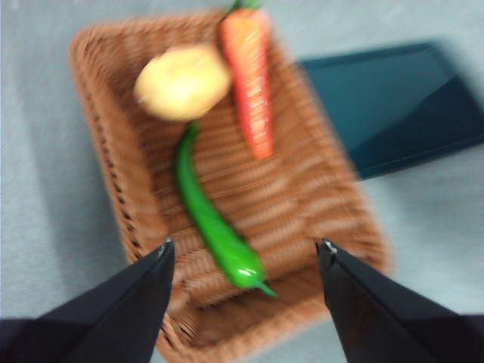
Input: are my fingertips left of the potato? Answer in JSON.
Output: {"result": false}
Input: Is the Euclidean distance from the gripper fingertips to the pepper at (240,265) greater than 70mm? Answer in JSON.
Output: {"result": true}
